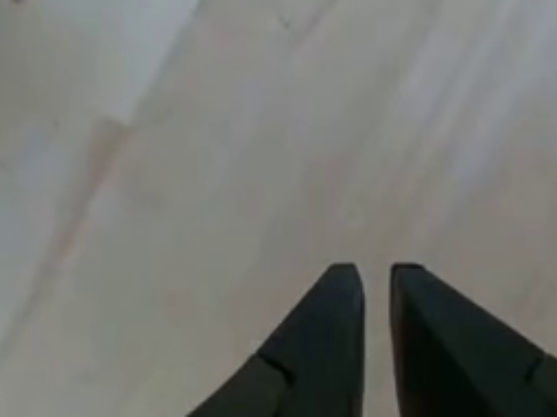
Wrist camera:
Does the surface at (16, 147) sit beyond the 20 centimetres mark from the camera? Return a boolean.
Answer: false
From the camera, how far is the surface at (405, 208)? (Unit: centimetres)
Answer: about 15.2 centimetres
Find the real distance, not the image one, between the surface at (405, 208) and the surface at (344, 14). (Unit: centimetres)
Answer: about 4.4 centimetres
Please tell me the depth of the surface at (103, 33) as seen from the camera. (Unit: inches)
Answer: about 6.1 inches
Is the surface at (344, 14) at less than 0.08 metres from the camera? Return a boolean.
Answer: false
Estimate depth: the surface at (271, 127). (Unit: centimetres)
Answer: about 15.3 centimetres
